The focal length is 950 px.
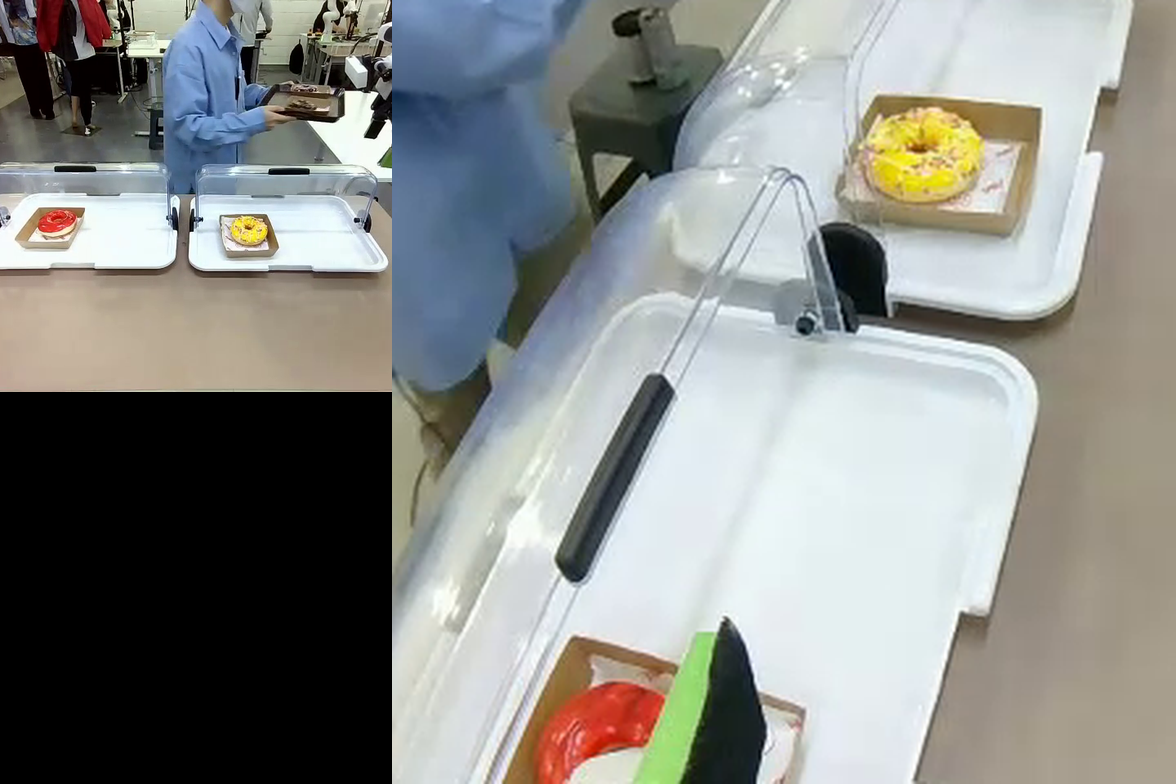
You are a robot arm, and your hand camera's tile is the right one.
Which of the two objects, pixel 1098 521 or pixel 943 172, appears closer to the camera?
pixel 1098 521

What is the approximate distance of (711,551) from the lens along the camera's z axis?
567mm

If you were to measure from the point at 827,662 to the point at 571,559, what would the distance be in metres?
0.208

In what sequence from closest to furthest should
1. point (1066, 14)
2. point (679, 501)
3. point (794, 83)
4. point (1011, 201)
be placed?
point (794, 83)
point (679, 501)
point (1011, 201)
point (1066, 14)

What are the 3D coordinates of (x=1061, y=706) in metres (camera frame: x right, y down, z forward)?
(0.146, 0.172, 0.480)

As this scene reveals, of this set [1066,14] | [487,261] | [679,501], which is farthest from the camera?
[1066,14]

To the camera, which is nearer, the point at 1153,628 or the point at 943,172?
the point at 1153,628

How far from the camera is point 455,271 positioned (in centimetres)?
72.7

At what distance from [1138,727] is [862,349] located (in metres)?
0.295

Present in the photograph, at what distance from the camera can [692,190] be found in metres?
0.496

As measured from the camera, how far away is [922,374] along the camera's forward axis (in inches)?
23.99

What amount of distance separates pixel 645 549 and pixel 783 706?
0.457 ft

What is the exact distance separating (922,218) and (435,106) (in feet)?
1.245

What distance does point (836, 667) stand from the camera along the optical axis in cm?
50.9

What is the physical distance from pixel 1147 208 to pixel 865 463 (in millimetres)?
312

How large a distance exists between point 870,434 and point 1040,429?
4.28 inches

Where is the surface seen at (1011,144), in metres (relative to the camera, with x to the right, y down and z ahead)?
(0.184, -0.202, 0.741)

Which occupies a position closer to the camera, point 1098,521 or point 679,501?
point 1098,521

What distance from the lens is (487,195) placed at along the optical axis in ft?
2.440

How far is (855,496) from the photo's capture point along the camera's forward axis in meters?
0.572

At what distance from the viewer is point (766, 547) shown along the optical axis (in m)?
0.562

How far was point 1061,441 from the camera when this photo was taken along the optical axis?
577 millimetres

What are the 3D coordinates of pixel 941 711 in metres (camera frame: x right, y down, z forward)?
(0.081, 0.174, 0.491)
